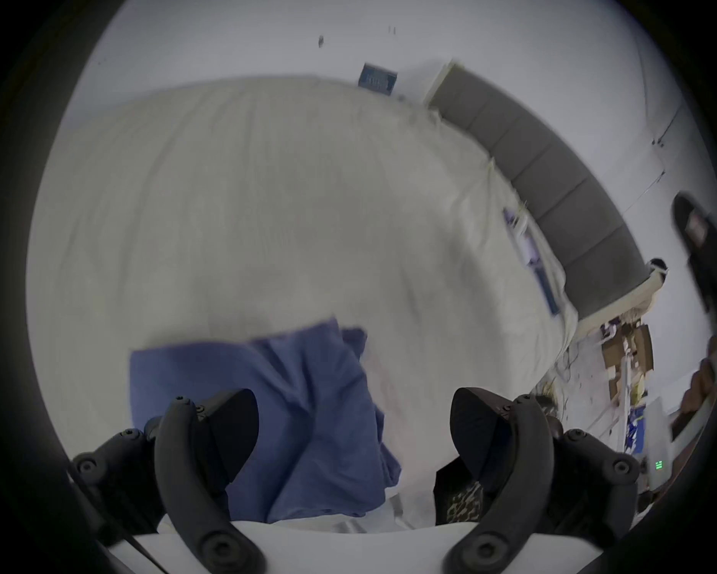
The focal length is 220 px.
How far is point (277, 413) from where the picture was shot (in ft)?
0.539

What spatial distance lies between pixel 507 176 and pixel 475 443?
816mm

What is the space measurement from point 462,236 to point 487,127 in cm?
62.3

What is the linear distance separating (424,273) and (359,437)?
221 mm

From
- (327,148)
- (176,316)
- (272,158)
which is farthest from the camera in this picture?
(327,148)

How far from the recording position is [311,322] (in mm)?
214

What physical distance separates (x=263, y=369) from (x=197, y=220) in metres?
0.190

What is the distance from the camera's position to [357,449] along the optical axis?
0.168m

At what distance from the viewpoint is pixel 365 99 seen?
574 mm

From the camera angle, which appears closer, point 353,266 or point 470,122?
point 353,266

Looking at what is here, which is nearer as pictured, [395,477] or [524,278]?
[395,477]

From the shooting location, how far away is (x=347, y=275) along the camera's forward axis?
25.0 cm

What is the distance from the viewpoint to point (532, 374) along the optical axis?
1.004ft

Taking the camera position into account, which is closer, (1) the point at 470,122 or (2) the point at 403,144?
(2) the point at 403,144

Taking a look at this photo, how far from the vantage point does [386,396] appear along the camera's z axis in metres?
0.209

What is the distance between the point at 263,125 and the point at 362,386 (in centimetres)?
46.8

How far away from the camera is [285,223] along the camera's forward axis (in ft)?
0.812

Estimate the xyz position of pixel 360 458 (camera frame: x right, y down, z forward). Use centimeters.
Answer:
(0.3, 16.2, 16.5)

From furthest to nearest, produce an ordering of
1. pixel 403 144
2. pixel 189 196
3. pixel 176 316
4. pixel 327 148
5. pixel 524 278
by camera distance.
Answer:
pixel 403 144 → pixel 524 278 → pixel 327 148 → pixel 189 196 → pixel 176 316

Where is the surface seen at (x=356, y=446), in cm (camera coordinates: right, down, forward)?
(-0.2, 15.0, 16.9)

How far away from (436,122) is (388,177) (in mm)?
596

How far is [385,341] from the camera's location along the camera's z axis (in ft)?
0.768

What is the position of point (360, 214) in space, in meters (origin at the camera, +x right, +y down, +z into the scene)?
(0.003, -0.103, 0.298)
